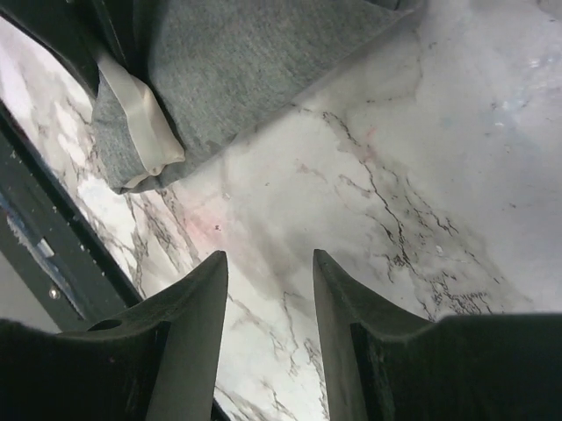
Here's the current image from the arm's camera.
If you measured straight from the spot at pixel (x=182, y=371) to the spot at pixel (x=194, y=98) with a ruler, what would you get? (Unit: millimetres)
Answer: ~113 mm.
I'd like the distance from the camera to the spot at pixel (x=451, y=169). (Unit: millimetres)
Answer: ~129 mm.
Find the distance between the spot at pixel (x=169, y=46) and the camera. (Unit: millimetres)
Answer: ~151 mm.
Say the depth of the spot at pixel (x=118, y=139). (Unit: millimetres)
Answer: ~155 mm.
